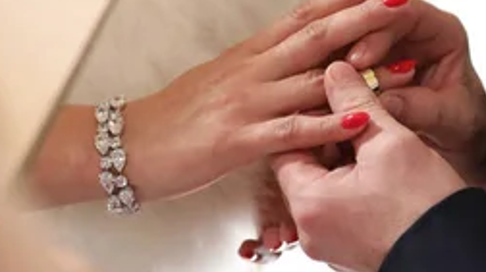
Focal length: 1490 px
Operator: What's the z-distance of the diamond bracelet from the camera in cm? Just the number.
Robot: 90.7
Operator: Estimate depth: the surface at (58,163). (Unit: cm) Just the number.
Robot: 90.6
Operator: How much distance separates the camera from the surface at (328,74) in cm? Just the number.
Robot: 88.5
Operator: I'm checking: the surface at (290,110) further than 200 cm from the camera?
Robot: no
Operator: what depth is the surface at (409,74) at
(Unit: cm) Just the number.
Robot: 93.3
